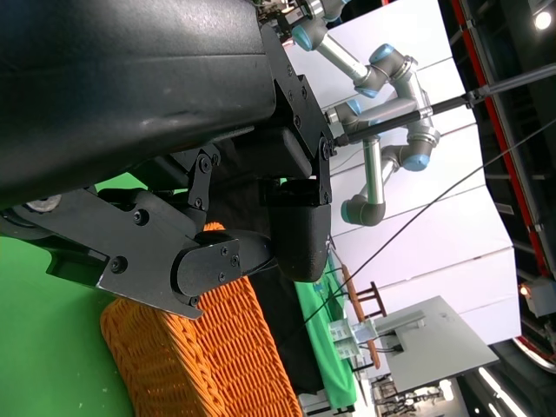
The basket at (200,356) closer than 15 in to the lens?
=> yes
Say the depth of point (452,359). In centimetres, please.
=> 115.2 cm
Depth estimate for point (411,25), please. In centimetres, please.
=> 173.9 cm
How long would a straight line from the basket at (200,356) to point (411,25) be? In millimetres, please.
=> 1965 mm
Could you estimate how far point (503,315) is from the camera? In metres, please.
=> 2.051 m
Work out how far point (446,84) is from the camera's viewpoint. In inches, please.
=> 70.9 in
